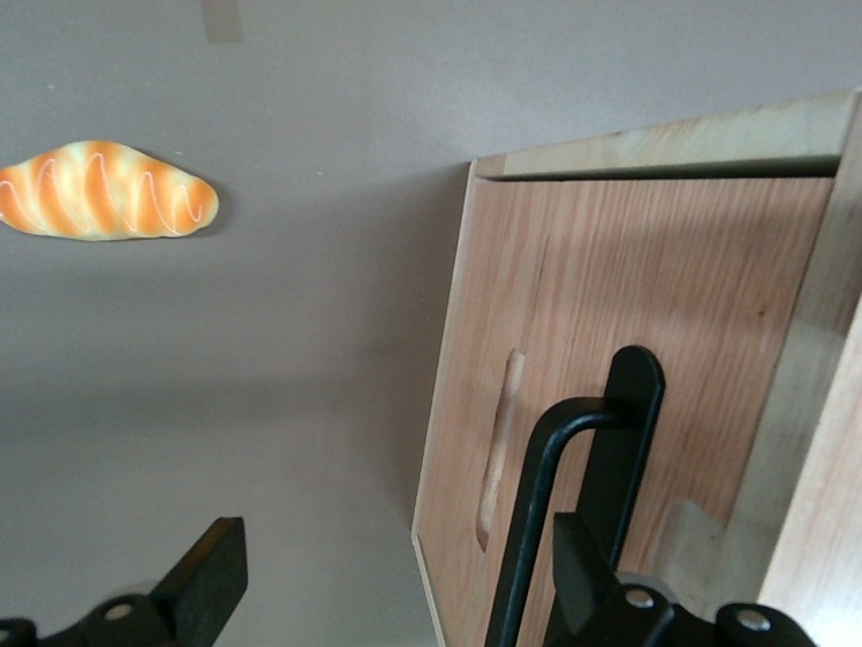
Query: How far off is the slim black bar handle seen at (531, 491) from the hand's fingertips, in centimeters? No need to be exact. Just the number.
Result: 6
